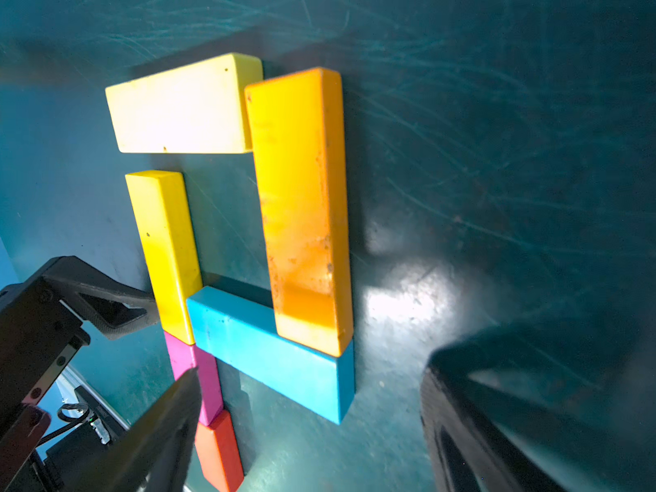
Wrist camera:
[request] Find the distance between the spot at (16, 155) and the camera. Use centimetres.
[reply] 26
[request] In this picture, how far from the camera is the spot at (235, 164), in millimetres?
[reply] 116
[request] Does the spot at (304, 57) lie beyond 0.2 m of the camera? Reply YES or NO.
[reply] NO
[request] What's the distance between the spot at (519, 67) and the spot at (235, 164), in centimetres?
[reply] 10
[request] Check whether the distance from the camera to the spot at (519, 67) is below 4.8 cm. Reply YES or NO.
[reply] NO
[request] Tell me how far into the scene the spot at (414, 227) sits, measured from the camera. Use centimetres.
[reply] 9
